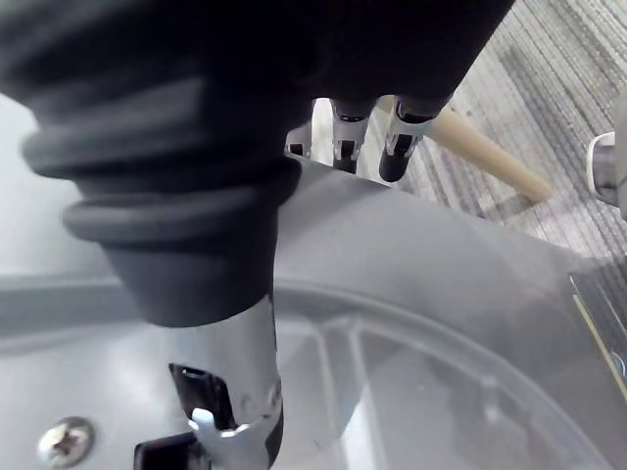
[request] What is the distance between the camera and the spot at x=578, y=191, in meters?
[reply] 0.34 meters
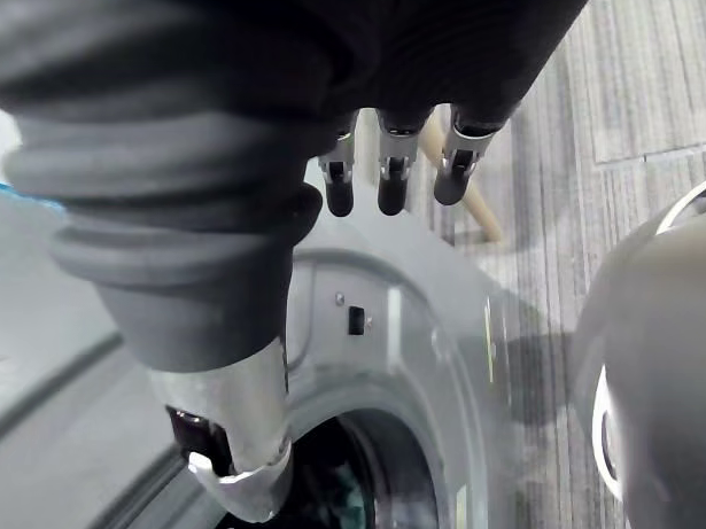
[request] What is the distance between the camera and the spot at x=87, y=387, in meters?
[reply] 0.09 meters
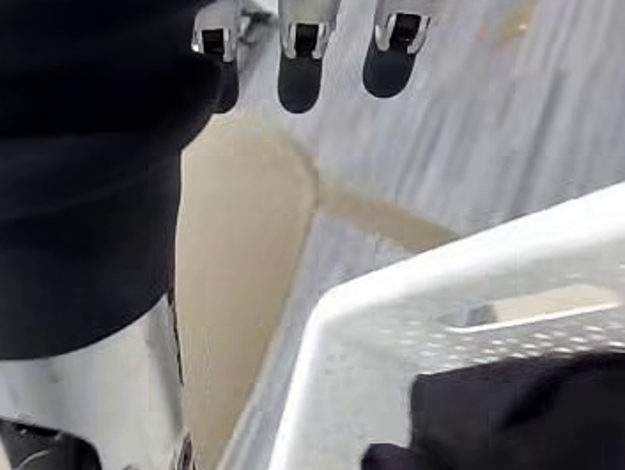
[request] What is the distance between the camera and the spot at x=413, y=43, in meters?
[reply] 0.16 meters
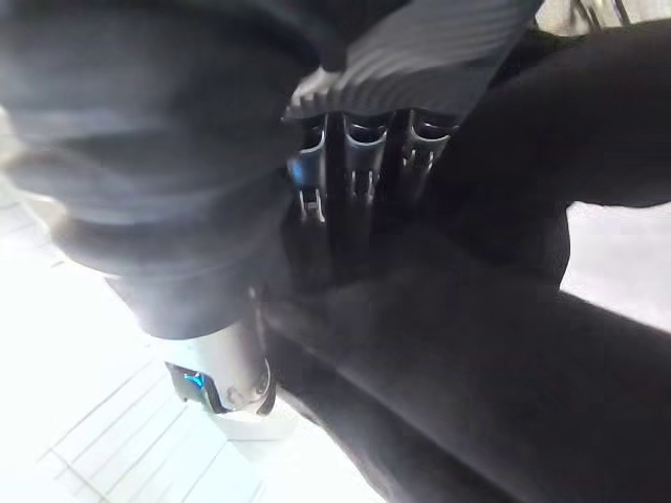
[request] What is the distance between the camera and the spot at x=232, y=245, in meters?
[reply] 0.06 meters
